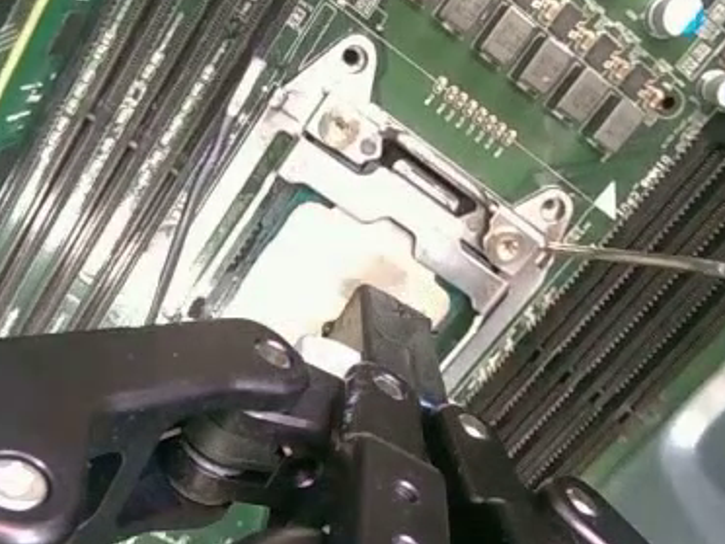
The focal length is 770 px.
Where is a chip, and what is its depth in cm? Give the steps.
Location: (552, 59)
Endpoints: (532, 89), (562, 44)
Size in the image = √((562 − 532)² + (89 − 44)²) = 54 px
Physical size ≈ 1.0 cm
Distance from the camera = focal length × physical size ÷ size in the image = 770 × 1.0 ÷ 54 = 14.3 cm
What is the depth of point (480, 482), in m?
0.11
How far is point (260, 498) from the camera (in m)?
0.11
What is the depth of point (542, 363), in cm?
19.1
